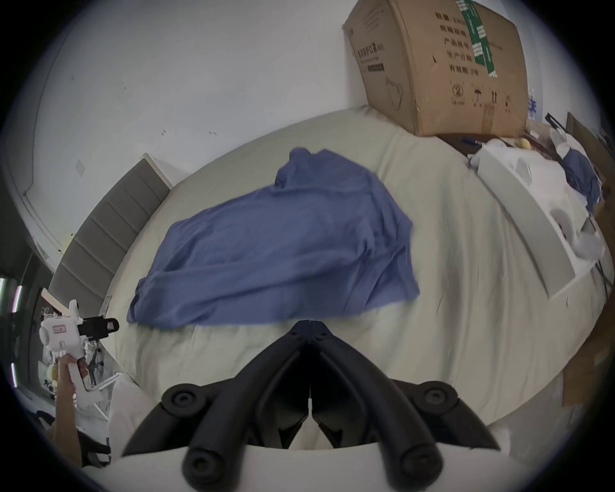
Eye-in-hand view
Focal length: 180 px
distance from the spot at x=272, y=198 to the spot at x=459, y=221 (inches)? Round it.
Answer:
Looks like 14 in.
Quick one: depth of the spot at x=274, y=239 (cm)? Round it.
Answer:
Around 30 cm.
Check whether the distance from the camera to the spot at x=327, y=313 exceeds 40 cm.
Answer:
No.
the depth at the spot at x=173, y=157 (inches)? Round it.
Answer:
39 in.
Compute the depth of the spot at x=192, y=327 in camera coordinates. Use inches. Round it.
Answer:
Looks like 10 in.
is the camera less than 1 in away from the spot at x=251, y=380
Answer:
No.
